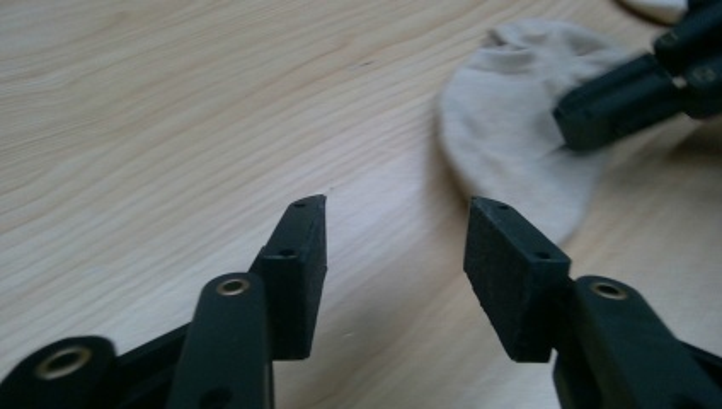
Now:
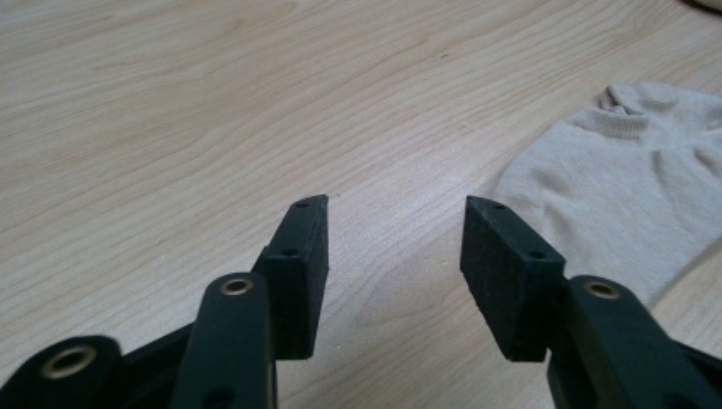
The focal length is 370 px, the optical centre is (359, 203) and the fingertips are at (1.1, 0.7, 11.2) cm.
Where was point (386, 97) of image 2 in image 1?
[295, 115]
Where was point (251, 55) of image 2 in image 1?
[132, 59]
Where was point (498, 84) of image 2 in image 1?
[424, 100]
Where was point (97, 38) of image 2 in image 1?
out of view
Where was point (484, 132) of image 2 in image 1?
[407, 157]
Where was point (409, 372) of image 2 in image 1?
out of view
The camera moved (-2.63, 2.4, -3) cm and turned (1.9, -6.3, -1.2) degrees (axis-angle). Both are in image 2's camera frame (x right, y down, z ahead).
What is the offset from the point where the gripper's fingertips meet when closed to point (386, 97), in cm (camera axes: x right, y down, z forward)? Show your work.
Match in image 1: (295, 115)
Lens distortion: small
Without the rotation = (295, 115) rotated by (-1.9, 6.3, 1.2) degrees = (338, 128)
Disparity in x = 338 - 386 = -48 px
Pixels from centre = 338 - 359 = -21 px
Depth = (focal length × move right - pixels from centre × move ahead) / disparity = (370 × (-2.63) - (-21) × (-3)) / (-48) = (-973.1 - 63) / (-48) = -1036.1 / (-48) = 21.6 cm
Right of the camera = (x - centre x) × depth / focal length = (386 - 359) × 21.6 / 370 = 1.6 cm
Down from the camera = (y - centre y) × depth / focal length = (97 - 203) × 21.6 / 370 = -6.2 cm
Offset = (right, down, depth) - fingertips = (1.6, -6.2, 21.6) - (1.1, 0.7, 11.2) = (0.5, -6.9, 10.4) cm
Between the fingers? no
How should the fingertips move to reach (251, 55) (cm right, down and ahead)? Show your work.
Match in image 1: (132, 59)
Lens distortion: small
Without the rotation = (132, 59) rotated by (-1.9, 6.3, 1.2) degrees = (190, 77)
Disparity in x = 190 - 251 = -61 px
Pixels from centre = 190 - 359 = -169 px
Depth = (focal length × move right - pixels from centre × move ahead) / disparity = (370 × (-2.63) - (-169) × (-3)) / (-61) = (-973.1 - 507) / (-61) = -1480.1 / (-61) = 24.3 cm
Right of the camera = (x - centre x) × depth / focal length = (251 - 359) × 24.3 / 370 = -7.1 cm
Down from the camera = (y - centre y) × depth / focal length = (55 - 203) × 24.3 / 370 = -9.7 cm
Offset = (right, down, depth) - fingertips = (-7.1, -9.7, 24.3) - (1.1, 0.7, 11.2) = (-8.2, -10.4, 13.1) cm
Between the fingers? no
